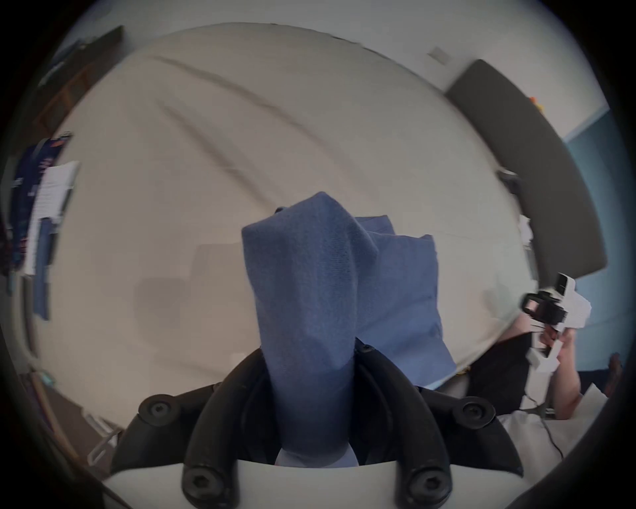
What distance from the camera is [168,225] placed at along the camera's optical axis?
151 millimetres

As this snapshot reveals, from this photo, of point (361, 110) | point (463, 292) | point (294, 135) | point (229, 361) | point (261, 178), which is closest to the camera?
point (229, 361)

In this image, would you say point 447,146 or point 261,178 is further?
point 447,146

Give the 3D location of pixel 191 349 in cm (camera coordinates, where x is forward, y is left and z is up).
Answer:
(13.4, 11.7, -8.6)

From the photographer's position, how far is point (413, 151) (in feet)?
1.041

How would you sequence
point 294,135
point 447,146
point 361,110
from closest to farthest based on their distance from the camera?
point 294,135
point 361,110
point 447,146

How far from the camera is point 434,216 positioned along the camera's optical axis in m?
0.276

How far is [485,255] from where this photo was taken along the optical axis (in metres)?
0.315

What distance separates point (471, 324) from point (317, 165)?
0.367 meters

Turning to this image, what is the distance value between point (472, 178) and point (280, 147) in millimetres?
549

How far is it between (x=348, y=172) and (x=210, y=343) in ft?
0.839

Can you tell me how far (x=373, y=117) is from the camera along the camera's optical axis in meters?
0.310

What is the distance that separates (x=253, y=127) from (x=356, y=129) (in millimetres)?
172

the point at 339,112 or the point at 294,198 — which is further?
the point at 339,112

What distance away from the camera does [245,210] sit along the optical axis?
18.0 centimetres

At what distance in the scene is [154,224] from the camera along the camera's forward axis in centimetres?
14.6

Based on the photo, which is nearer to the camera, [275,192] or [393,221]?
[275,192]

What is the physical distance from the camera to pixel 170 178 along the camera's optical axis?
160 mm

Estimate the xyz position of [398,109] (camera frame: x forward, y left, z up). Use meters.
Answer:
(0.373, -0.214, 0.389)

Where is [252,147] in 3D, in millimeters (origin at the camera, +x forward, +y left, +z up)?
(201, 82, 134)

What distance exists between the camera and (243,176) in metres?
0.188

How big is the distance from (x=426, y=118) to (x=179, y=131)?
647 mm

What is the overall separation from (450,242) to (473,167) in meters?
0.431
